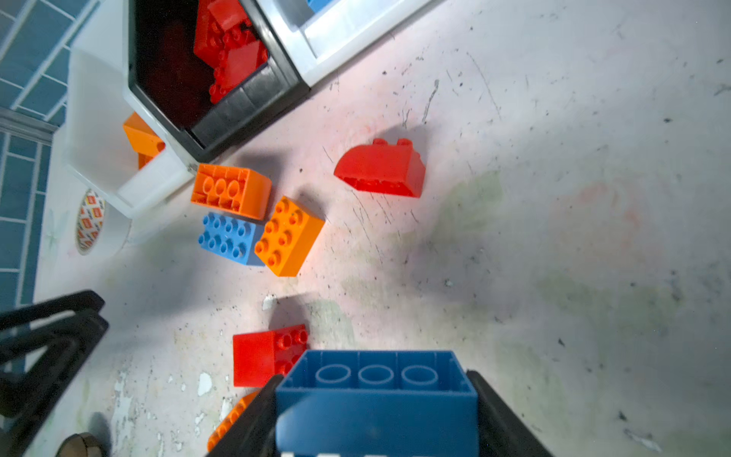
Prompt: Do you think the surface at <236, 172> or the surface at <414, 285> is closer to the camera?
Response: The surface at <414, 285>

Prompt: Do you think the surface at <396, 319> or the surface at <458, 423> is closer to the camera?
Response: The surface at <458, 423>

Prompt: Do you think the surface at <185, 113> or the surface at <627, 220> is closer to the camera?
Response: The surface at <627, 220>

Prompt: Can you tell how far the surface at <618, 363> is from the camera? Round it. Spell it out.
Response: Twelve centimetres

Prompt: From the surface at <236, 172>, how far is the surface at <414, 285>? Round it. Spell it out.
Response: Sixteen centimetres

